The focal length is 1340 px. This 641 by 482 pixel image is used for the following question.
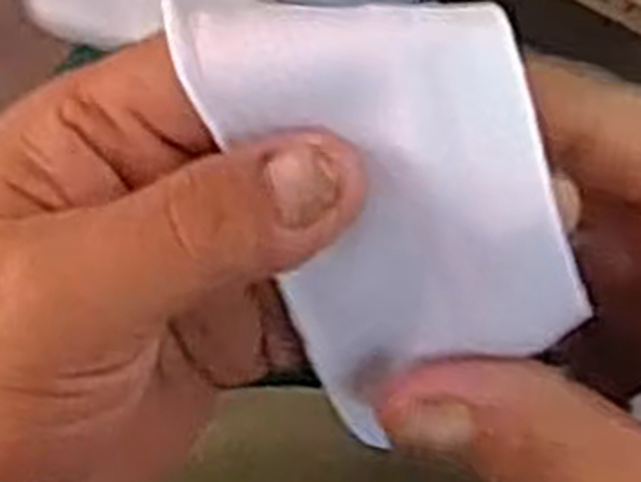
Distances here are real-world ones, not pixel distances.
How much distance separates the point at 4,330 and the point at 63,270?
15mm

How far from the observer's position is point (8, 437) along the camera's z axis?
236 mm

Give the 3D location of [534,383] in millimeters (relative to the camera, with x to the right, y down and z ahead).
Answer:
(40, 27, 256)

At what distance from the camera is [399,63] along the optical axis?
0.23 m

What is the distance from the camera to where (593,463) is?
251 millimetres

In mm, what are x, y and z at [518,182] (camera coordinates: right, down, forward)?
(33, -10, 232)

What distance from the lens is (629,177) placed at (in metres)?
0.25

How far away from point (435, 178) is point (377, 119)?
0.01 meters

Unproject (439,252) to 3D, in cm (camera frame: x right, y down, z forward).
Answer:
(2.1, 0.2, 24.3)

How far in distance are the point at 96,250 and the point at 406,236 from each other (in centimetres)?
5.6

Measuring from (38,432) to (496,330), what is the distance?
86 millimetres

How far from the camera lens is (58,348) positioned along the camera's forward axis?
0.751ft

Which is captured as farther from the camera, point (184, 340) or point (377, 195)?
point (184, 340)

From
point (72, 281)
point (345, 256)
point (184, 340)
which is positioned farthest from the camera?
point (184, 340)

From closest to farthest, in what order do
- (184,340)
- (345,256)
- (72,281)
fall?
(72,281) < (345,256) < (184,340)

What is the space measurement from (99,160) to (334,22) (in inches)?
2.02

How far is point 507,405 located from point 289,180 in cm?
6.1

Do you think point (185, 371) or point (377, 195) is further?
point (185, 371)

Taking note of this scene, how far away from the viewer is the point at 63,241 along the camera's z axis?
23.2 cm

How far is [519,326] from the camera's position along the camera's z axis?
0.25m

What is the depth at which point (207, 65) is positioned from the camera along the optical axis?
0.790 ft

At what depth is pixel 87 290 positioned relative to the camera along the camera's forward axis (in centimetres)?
22.7

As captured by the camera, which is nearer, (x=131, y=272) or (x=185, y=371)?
(x=131, y=272)
